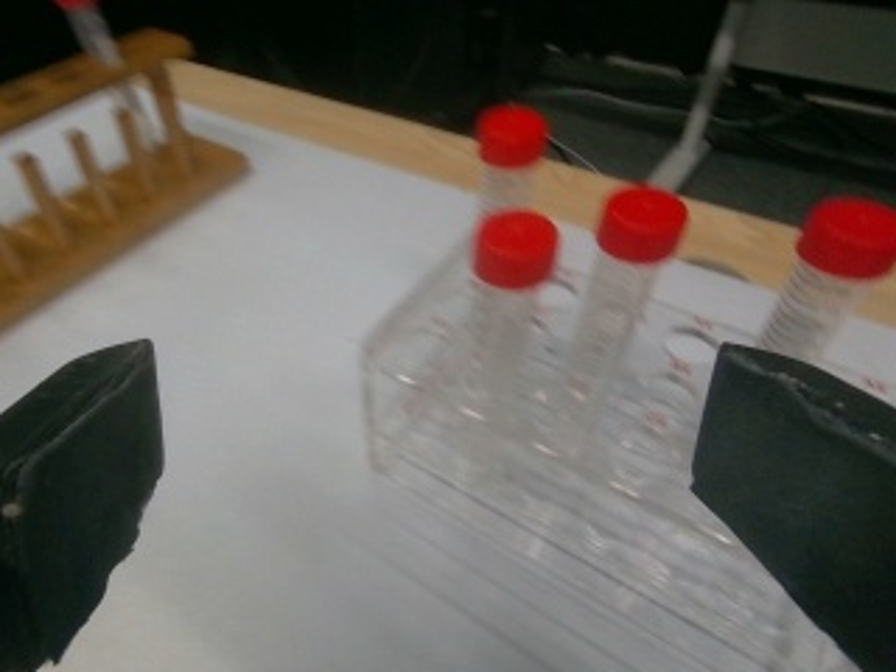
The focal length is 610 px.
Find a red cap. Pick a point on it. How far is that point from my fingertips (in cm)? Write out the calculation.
Where the fingertips would meet: at (413, 370), depth ≈ 11.2 cm
Red cap: at (516, 231), depth ≈ 14.8 cm
Ahead = object depth − fingertip depth = 14.8 − 11.2 = 3.6 cm
Right of the fingertips ≈ 2.8 cm
Down from the fingertips ≈ -3.2 cm
Straight-line distance = √(ahead² + right² + down²) = √(3.6² + 2.8² + (-3.2)²) = 5.6 cm
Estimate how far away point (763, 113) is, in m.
1.65
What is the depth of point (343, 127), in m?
0.51
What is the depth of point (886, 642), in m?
0.06
